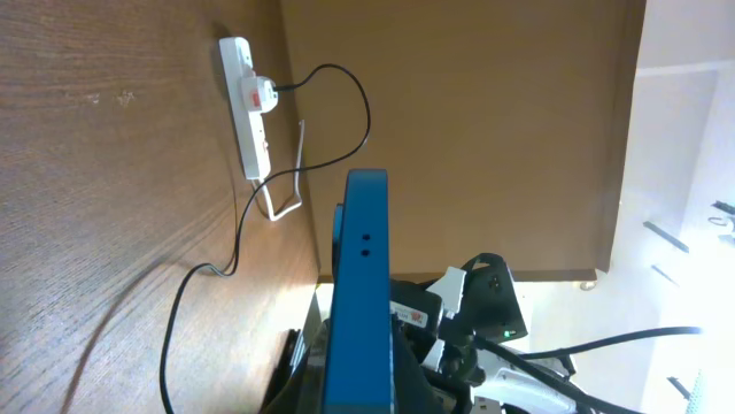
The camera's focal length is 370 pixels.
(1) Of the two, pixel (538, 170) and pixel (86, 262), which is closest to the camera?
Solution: pixel (86, 262)
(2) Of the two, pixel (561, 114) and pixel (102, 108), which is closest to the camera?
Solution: pixel (102, 108)
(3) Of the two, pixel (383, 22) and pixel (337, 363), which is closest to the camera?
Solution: pixel (337, 363)
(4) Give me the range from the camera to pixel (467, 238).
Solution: ~99.2 cm
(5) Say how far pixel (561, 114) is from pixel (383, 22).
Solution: ~46.0 cm
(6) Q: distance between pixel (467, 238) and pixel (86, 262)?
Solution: ~86.4 cm
